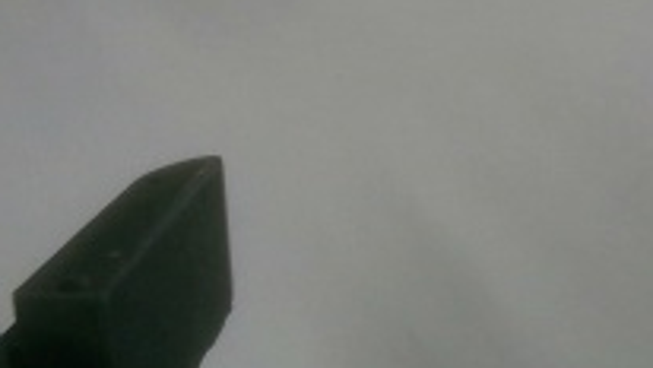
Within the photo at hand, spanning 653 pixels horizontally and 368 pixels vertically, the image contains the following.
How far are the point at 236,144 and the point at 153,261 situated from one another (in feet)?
0.46

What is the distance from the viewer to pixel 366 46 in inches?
9.14

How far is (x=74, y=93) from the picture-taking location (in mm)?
234

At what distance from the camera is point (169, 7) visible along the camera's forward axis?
25.0cm

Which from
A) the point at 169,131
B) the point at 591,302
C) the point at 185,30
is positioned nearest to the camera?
the point at 591,302

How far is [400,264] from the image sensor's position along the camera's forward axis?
0.19 meters

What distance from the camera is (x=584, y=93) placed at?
0.698 feet

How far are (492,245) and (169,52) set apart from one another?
12.7 centimetres

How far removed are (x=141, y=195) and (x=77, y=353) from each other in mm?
25

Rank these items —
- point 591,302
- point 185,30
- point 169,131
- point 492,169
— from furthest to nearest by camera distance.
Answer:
point 185,30, point 169,131, point 492,169, point 591,302

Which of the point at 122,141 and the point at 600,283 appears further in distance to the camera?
the point at 122,141

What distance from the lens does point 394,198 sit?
201mm

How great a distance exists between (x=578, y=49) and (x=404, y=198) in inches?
3.25

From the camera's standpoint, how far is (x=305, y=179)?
0.21 metres

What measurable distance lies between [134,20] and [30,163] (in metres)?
0.06

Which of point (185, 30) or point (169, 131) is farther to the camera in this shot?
point (185, 30)

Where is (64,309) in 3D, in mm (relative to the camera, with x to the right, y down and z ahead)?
(-24, 12, 68)

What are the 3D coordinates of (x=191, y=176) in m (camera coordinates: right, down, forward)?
(-0.017, -0.001, 0.092)

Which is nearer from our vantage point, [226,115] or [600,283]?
[600,283]

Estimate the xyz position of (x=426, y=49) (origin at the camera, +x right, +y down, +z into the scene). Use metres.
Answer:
(0.034, -0.046, 0.229)

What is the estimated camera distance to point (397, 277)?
18.9 centimetres

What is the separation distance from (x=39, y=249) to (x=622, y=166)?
0.562ft

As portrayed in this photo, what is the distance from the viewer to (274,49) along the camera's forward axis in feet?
0.77
